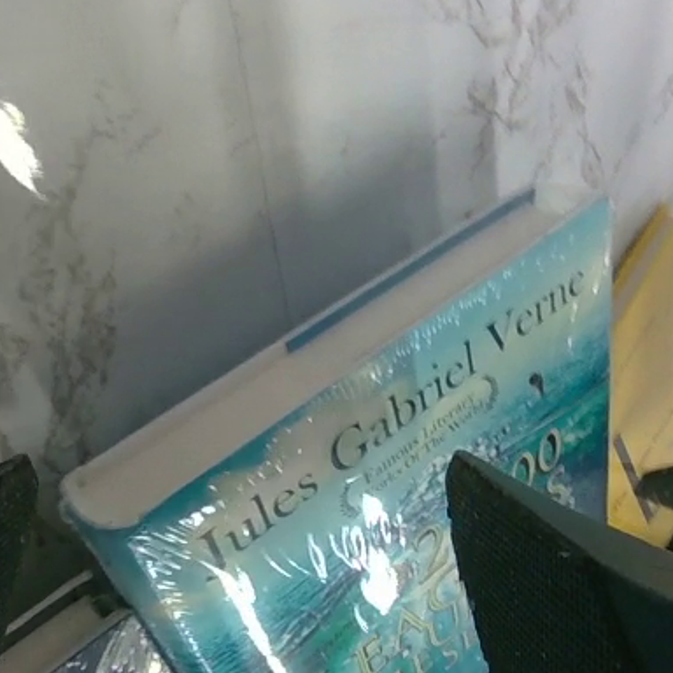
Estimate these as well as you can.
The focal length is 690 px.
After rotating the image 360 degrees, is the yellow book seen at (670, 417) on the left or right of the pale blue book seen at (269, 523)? right
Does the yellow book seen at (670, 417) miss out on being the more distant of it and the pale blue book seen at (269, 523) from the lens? no
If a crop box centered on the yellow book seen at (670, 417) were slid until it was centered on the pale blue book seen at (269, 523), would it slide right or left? left
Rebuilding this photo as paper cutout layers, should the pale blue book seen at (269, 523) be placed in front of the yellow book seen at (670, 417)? yes
